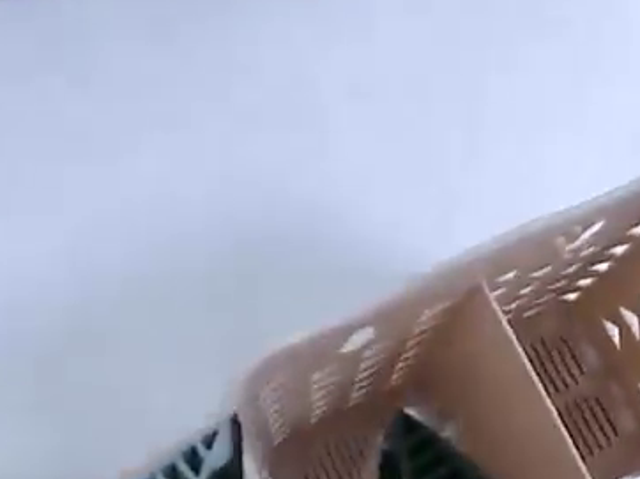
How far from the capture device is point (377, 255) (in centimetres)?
34.1

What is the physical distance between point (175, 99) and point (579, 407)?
0.218 metres

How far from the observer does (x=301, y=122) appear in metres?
0.362

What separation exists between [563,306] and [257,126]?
0.153 metres

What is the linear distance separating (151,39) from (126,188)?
74mm

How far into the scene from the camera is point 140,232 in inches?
13.63

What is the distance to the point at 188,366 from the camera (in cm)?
32.6

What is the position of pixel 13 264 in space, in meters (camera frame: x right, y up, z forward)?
(-0.133, -0.011, 0.341)

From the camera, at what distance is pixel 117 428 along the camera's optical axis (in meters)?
0.317

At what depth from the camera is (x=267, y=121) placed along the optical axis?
36.3 cm

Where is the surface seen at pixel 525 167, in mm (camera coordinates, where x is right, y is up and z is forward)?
(89, 31, 353)

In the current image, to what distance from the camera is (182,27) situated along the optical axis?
37.8 centimetres

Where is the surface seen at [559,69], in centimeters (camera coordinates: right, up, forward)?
(10.6, 7.5, 36.8)

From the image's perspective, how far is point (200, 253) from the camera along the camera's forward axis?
13.49 inches

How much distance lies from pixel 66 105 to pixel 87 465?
0.163 metres

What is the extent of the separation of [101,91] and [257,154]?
79mm

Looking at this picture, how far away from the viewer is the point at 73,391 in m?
0.323

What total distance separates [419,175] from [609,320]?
9.9cm
